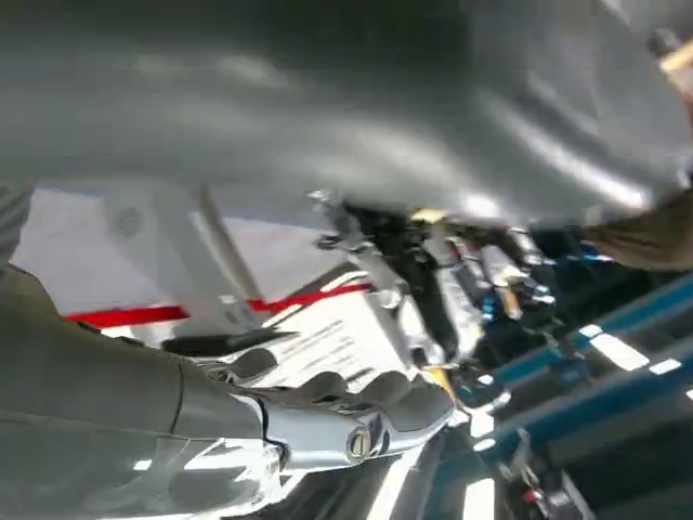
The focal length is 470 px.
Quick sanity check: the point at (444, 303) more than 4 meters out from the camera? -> no
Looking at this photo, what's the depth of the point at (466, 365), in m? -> 2.01 meters
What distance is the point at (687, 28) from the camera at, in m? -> 2.14 meters
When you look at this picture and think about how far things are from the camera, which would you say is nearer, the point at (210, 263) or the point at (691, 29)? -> the point at (210, 263)
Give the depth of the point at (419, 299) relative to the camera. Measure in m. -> 1.91 meters
